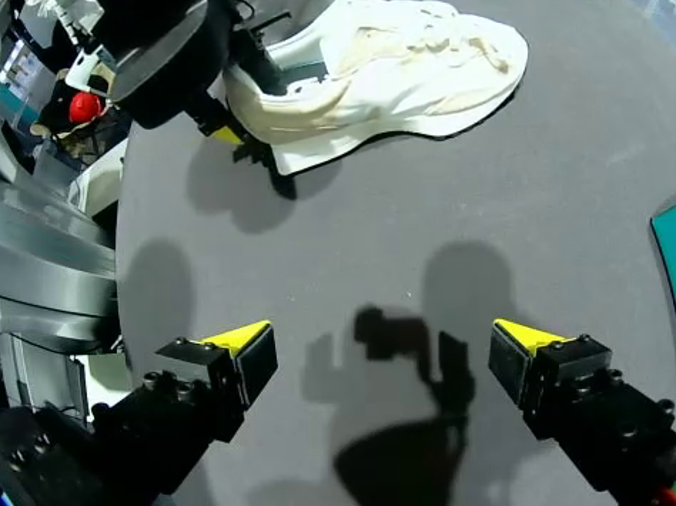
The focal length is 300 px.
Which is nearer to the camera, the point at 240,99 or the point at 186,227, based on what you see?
the point at 240,99

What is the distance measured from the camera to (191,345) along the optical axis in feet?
0.263

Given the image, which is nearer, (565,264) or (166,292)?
(565,264)

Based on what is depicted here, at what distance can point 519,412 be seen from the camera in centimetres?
19.0

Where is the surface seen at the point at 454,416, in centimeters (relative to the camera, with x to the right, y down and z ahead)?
(8.7, 13.5, 20.5)

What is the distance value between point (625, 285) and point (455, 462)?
218mm

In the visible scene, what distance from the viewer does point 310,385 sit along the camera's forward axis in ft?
0.783

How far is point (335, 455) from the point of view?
221 mm

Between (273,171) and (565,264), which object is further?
(273,171)

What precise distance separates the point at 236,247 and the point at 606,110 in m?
0.430

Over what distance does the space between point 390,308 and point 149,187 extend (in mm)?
333

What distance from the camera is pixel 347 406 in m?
0.228

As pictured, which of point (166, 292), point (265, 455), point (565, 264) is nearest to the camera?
point (565, 264)

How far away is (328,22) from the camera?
19.7 cm

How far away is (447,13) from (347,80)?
11.1 centimetres

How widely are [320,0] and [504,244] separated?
435mm

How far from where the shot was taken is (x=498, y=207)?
0.747 ft

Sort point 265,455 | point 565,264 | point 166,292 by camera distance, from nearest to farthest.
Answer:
point 565,264
point 265,455
point 166,292

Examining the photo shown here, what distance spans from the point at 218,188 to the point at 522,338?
11.98 inches

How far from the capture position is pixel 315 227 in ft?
0.870

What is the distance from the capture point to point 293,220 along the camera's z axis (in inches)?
10.71

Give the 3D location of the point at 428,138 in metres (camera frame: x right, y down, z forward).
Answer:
(0.082, -0.105, 0.256)

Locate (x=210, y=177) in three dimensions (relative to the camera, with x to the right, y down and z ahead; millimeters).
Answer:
(-145, -79, 309)
